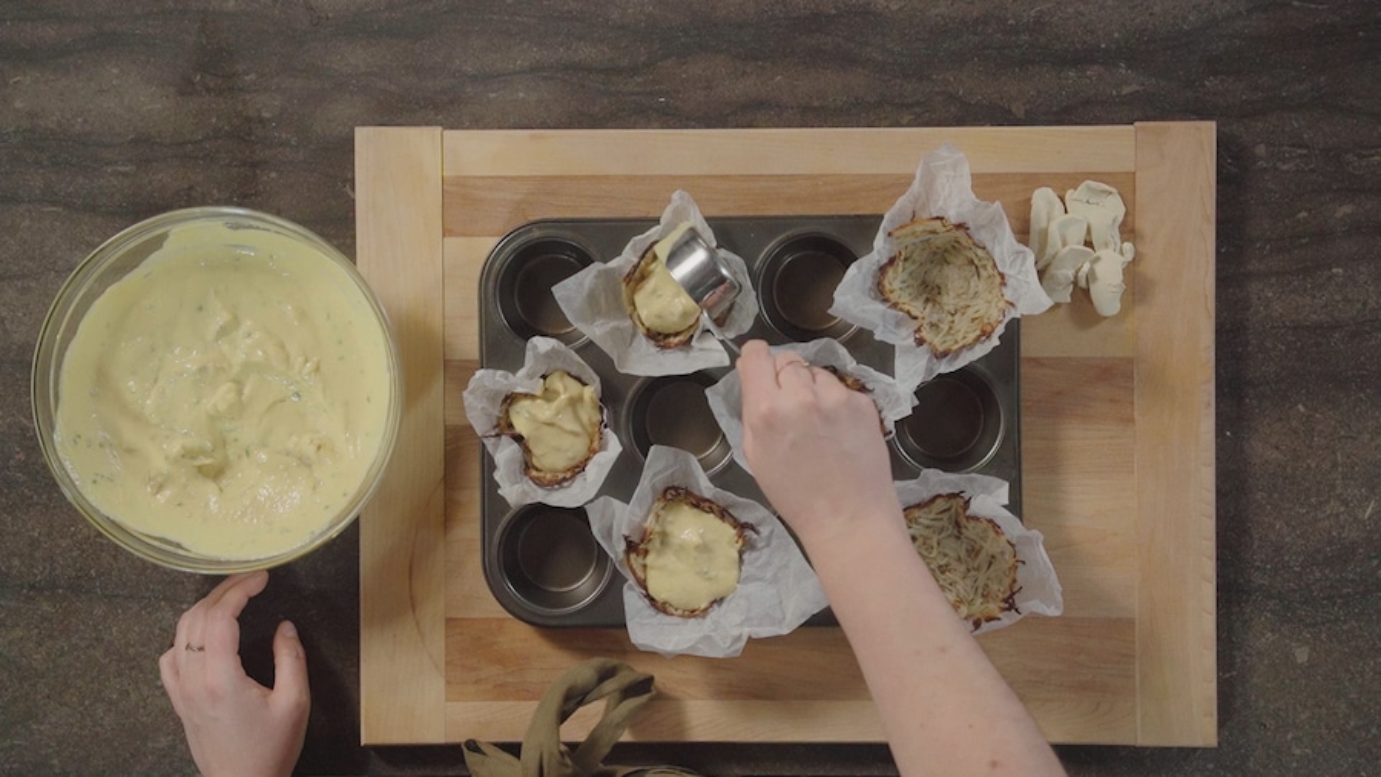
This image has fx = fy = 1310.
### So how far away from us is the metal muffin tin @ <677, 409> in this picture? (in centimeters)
About 85.8 centimeters.

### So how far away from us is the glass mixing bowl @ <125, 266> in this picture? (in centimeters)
About 79.7 centimeters.

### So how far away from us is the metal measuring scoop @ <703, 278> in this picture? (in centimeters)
About 78.8 centimeters.

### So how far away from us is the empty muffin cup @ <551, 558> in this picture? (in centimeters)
About 86.2 centimeters.

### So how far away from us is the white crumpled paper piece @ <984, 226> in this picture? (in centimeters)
About 80.7 centimeters.

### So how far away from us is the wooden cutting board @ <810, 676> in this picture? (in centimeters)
About 84.9 centimeters.

